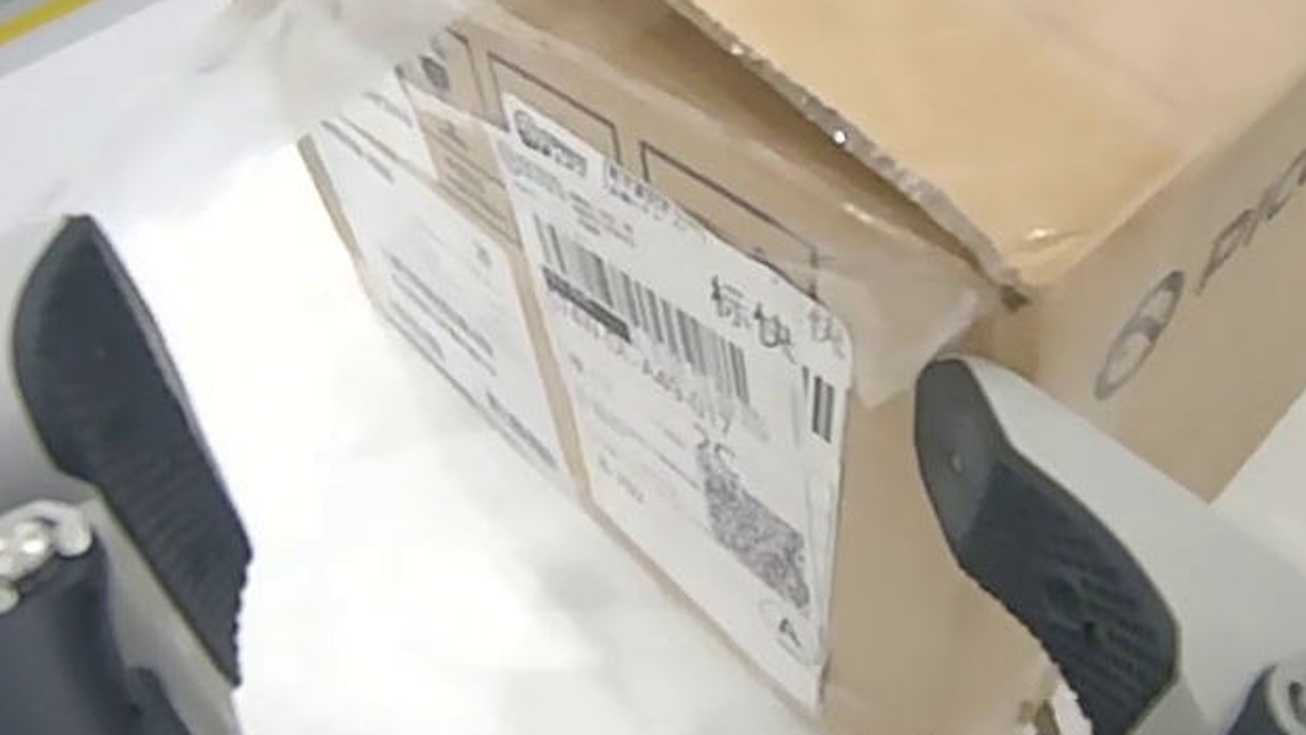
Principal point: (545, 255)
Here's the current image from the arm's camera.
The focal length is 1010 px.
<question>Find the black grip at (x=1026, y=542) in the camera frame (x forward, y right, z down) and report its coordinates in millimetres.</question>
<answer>(95, 37, 28)</answer>
